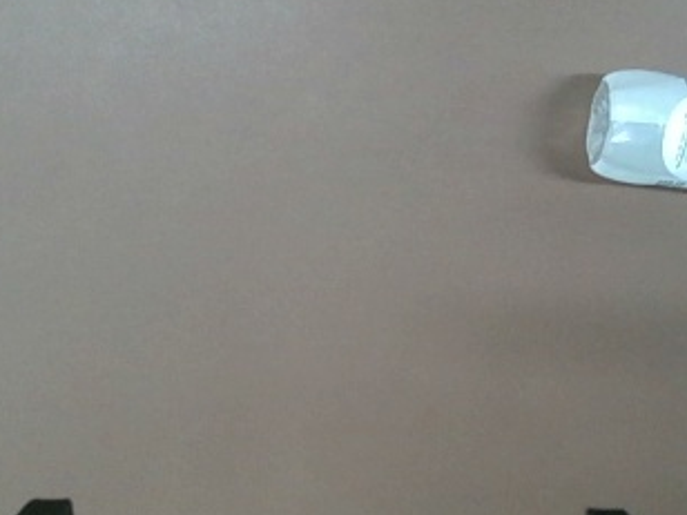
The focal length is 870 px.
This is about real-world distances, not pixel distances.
Straight-line distance, the point at (166, 206) to the point at (291, 509)?
255 millimeters.
the depth at the point at (291, 509)?
684 millimeters.
Guess how far the point at (166, 206) is from the lens.
642 millimeters.
what depth is the point at (380, 67) at
612 millimeters.
Can you see whether the point at (632, 108) or the point at (76, 500) is farther from the camera?
The point at (76, 500).
